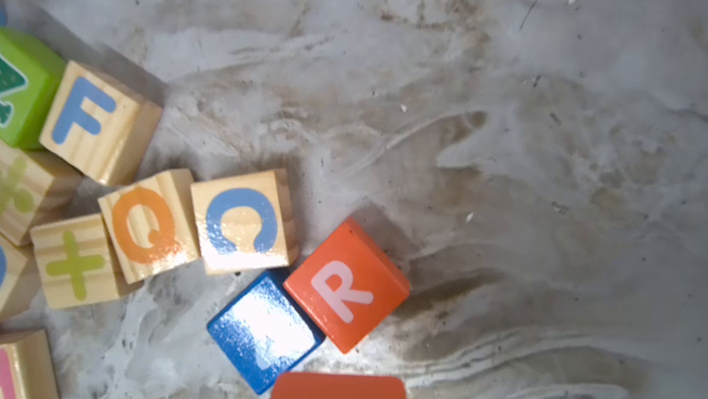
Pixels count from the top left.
To grasp the blue block seen at 263,333, what opening width is needed, in centimetres?
Answer: 2.9 centimetres
